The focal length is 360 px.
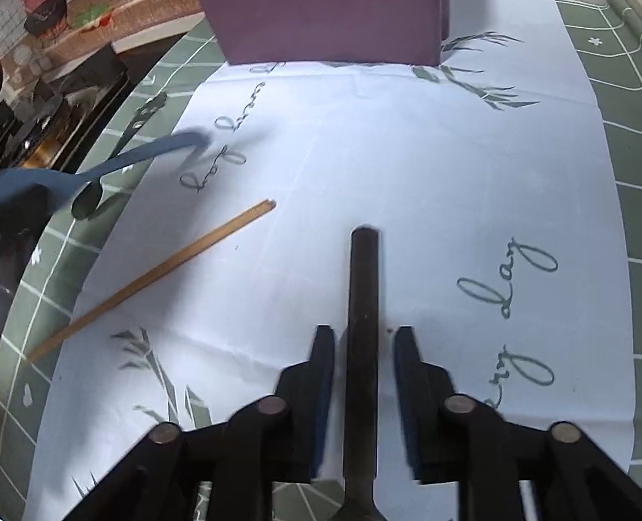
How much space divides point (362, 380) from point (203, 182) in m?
0.15

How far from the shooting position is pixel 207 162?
215 millimetres

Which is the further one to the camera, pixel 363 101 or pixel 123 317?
pixel 363 101

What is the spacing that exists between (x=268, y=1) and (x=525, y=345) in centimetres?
25.7

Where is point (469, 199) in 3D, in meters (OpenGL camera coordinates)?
(0.071, 0.029, -0.157)

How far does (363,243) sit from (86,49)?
69.5cm

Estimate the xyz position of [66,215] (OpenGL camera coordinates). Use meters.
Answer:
(-0.204, 0.032, -0.227)

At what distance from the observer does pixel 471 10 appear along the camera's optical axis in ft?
0.79

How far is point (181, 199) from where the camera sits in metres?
0.20

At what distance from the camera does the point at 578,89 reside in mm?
171

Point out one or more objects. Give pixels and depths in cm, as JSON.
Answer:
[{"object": "wooden chopstick", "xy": [150, 278], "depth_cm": 18.2}, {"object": "black-handled spoon", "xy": [361, 314], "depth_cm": 14.1}, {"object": "purple utensil holder", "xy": [330, 2], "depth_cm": 18.5}, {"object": "metal spoon", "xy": [90, 196], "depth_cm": 22.7}]

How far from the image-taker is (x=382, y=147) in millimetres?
184

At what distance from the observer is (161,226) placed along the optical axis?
199 mm

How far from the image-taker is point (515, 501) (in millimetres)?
46

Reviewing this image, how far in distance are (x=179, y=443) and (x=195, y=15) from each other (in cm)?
50.5

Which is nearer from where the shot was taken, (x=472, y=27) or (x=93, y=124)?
(x=472, y=27)

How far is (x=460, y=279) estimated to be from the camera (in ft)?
0.46
